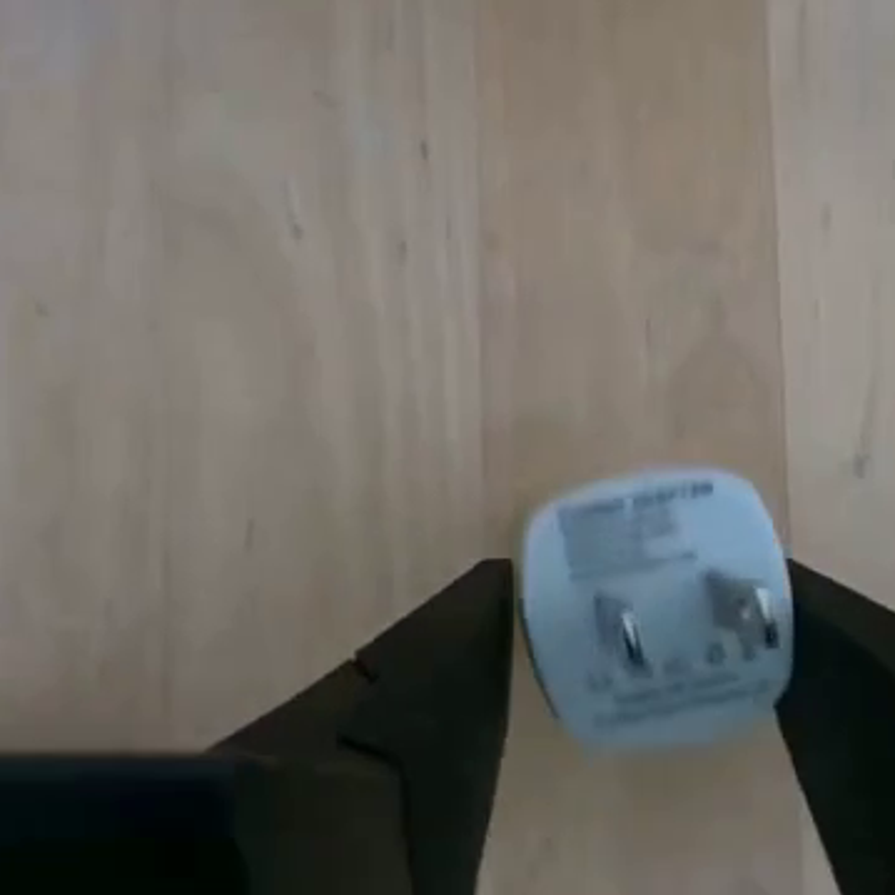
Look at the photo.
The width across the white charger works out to 1.1 in.
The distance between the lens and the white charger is 3.4 in.
